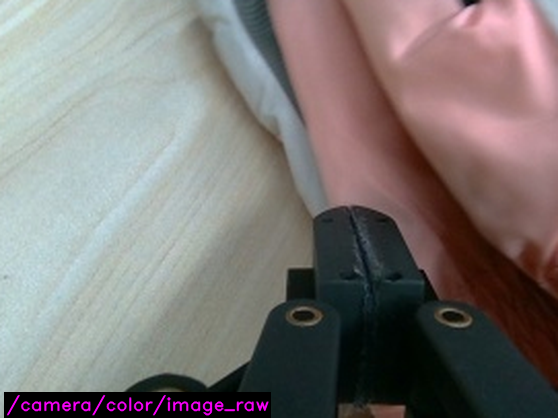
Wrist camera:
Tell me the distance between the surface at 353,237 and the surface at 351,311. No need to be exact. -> 2 cm
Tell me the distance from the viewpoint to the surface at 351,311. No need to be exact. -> 8 cm
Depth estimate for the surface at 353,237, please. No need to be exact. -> 9 cm
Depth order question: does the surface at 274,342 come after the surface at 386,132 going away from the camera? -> nope
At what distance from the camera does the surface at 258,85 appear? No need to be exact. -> 14 cm
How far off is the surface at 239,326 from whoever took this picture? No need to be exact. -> 13 cm
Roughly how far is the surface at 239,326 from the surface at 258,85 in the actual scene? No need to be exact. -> 7 cm
